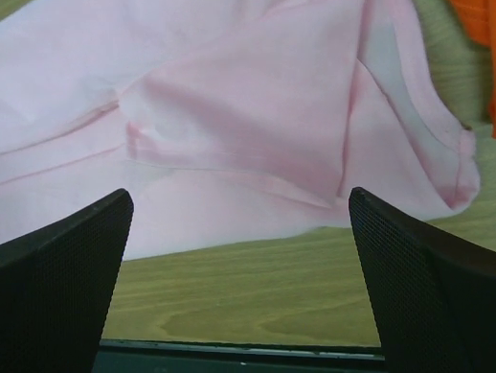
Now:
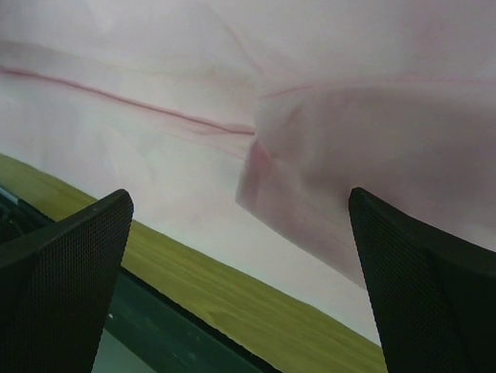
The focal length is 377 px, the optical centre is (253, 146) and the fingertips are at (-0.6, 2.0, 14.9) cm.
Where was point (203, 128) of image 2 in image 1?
[109, 155]
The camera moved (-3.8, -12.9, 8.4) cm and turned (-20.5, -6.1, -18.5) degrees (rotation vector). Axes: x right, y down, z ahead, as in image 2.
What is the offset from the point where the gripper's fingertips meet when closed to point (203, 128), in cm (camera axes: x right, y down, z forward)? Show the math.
Same point in image 1: (109, 155)
Lens distortion: small
Corrected for the turn = (109, 155) rotated by (20.5, 6.1, 18.5) degrees = (171, -24)
Disparity in y = -24 - 128 = -152 px
Pixels from centre = -24 - 146 = -170 px
Depth = (focal length · move down - pixels from centre · move ahead) / disparity = (377 · (-12.9) - (-170) · 8.4) / (-152) = (-4863.3 - (-1428)) / (-152) = -3435.3 / (-152) = 22.6 cm
Right of the camera = (x - centre x) · depth / focal length = (203 - 253) · 22.6 / 377 = -3.0 cm
Down from the camera = (y - centre y) · depth / focal length = (128 - 146) · 22.6 / 377 = -1.1 cm
From the fingertips = (right, down, depth) - fingertips = (-3.0, -1.1, 22.6) - (-0.6, 2.0, 14.9) = (-2.4, -3.1, 7.7) cm
Between the fingers? no
